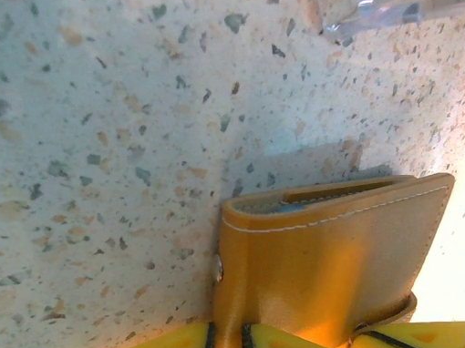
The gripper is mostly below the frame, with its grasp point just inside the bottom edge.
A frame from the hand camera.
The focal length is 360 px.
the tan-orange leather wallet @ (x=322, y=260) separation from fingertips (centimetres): 3.2
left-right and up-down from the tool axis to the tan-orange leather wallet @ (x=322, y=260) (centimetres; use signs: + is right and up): 2.3, 2.3
